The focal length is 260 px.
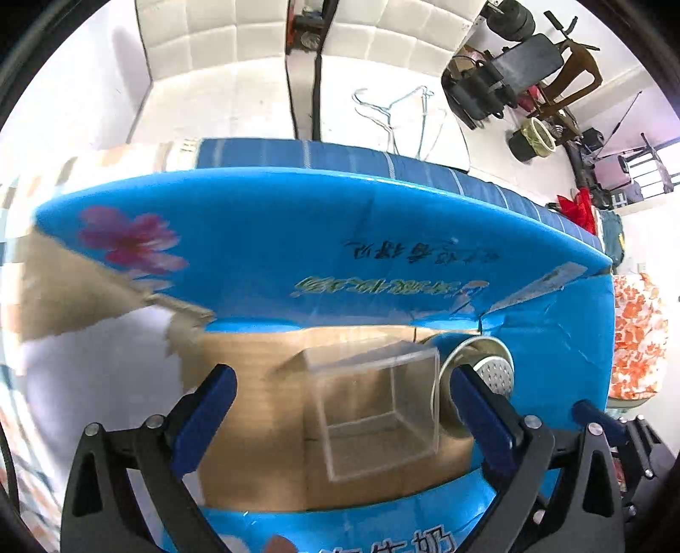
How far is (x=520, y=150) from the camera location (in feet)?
4.026

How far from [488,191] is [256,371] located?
29.3 cm

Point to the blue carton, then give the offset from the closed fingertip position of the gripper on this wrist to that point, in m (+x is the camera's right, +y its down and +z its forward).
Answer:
(297, 238), offset (-0.019, -0.056, -0.022)

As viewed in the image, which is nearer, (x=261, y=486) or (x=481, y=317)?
(x=261, y=486)

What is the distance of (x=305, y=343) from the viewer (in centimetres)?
19.0

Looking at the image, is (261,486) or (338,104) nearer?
(261,486)

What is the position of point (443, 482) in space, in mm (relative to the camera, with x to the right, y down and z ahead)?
(108, 208, 207)

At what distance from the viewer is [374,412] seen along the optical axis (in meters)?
0.199

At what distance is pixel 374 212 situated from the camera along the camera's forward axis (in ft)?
0.328

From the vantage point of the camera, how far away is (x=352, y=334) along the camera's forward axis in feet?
0.649

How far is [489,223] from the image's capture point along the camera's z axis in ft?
0.353

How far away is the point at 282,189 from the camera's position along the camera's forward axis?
8.6cm

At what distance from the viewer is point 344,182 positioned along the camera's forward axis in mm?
87

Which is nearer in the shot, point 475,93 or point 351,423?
point 351,423

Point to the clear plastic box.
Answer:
(378, 408)

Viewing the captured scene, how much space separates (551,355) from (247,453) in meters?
0.263

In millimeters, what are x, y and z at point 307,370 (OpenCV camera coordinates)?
(-26, 61, 188)

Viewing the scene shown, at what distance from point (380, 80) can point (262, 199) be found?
779mm

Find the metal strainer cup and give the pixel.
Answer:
(499, 376)

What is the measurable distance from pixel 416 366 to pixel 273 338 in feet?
0.341
